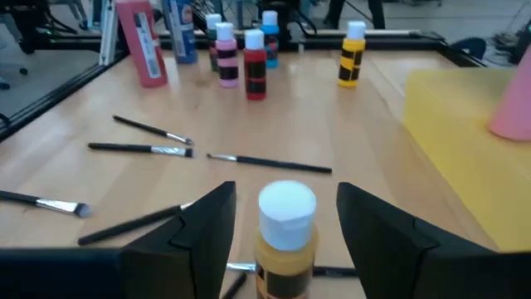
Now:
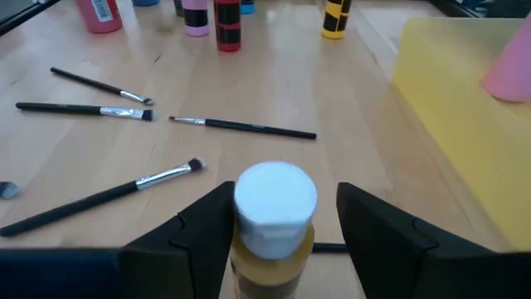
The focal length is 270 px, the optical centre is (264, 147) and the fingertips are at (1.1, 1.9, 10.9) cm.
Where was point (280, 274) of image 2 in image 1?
[295, 265]
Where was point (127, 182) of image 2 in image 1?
[173, 205]
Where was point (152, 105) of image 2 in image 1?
[192, 145]
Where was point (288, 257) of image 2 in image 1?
[302, 249]
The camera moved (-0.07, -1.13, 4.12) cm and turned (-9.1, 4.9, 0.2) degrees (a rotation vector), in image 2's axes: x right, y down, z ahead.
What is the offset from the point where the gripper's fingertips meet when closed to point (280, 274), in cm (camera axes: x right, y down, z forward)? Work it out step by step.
In image 1: (295, 265)
Lens distortion: small
With the camera's turn undone = (295, 265) rotated by (9.1, -4.9, -0.2) degrees = (271, 216)
Shift in y = 216 − 274 = -58 px
Pixels from centre = 216 − 147 = 69 px
Depth = (focal length × move down − pixels from centre × move ahead) ÷ shift = (270 × (-1.13) − 69 × 4.12) ÷ (-58) = (-305.1 − 284.28) ÷ (-58) = -589.38 ÷ (-58) = 10.2 cm
Right of the camera = (x − centre x) × depth ÷ focal length = (280 − 264) × 10.2 ÷ 270 = 0.6 cm
Down from the camera = (y − centre y) × depth ÷ focal length = (274 − 147) × 10.2 ÷ 270 = 4.8 cm
Offset = (right, down, depth) − fingertips = (0.6, 4.8, 10.2) − (1.1, 1.9, 10.9) = (-0.5, 2.9, -0.7) cm
Between the fingers? no
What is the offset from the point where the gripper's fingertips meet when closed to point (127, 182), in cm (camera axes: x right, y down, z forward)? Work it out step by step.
In image 1: (173, 205)
Lens distortion: small
With the camera's turn undone = (173, 205) rotated by (9.1, -4.9, -0.2) degrees = (149, 163)
Shift in x = 149 − 127 = 22 px
Pixels from centre = 149 − 264 = -115 px
Depth = (focal length × move right − pixels from centre × move ahead) ÷ shift = (270 × (-0.07) − (-115) × 4.12) ÷ 22 = (-18.9 − (-473.8)) ÷ 22 = 454.9 ÷ 22 = 20.7 cm
Right of the camera = (x − centre x) × depth ÷ focal length = (127 − 264) × 20.7 ÷ 270 = -10.5 cm
Down from the camera = (y − centre y) × depth ÷ focal length = (182 − 147) × 20.7 ÷ 270 = 2.7 cm
Offset = (right, down, depth) − fingertips = (-10.5, 2.7, 20.7) − (1.1, 1.9, 10.9) = (-11.6, 0.8, 9.8) cm
Between the fingers? no
